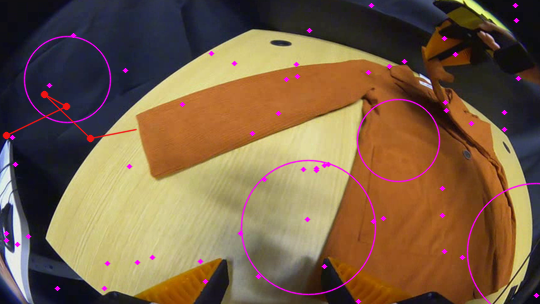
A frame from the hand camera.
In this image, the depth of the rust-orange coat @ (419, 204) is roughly 19 centimetres.
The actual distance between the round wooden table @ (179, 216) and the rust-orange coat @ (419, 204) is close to 27 centimetres.
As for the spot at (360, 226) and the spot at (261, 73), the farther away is the spot at (261, 73).
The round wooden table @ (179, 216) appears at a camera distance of 17 centimetres.
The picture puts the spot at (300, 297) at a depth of 13 centimetres.
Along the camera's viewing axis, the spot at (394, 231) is 17 centimetres out.
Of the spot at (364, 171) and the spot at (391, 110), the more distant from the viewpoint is the spot at (391, 110).
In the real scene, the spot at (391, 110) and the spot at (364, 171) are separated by 17 centimetres, point to point.
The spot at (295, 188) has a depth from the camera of 20 centimetres.
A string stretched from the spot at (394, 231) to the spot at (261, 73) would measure 33 centimetres.
